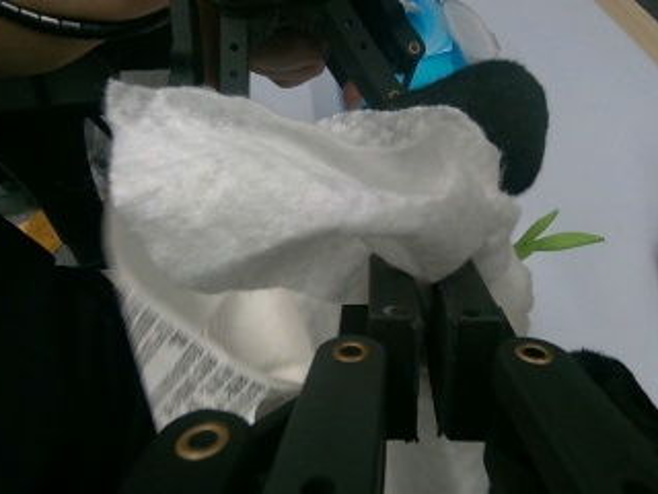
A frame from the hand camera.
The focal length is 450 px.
Seen from the camera, the crumpled white wipe at pixel (295, 202) lies at a depth of 82mm.
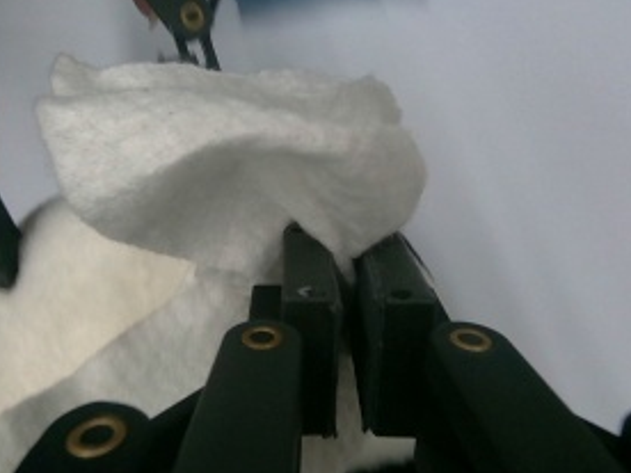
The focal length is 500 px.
Seen from the camera, the crumpled wipe at pixel (225, 170) lies at a depth of 85mm.
